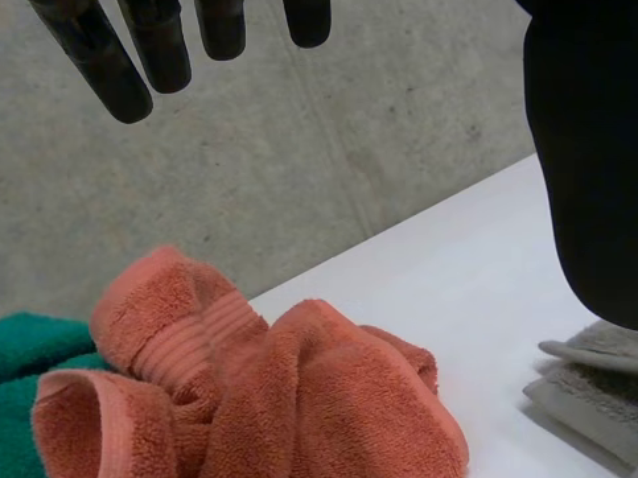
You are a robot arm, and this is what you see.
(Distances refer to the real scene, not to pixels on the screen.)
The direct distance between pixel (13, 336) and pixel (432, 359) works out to 26.4 centimetres.
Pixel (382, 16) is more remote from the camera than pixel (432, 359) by 37.5 centimetres.
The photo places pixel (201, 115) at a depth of 64.6 centimetres.
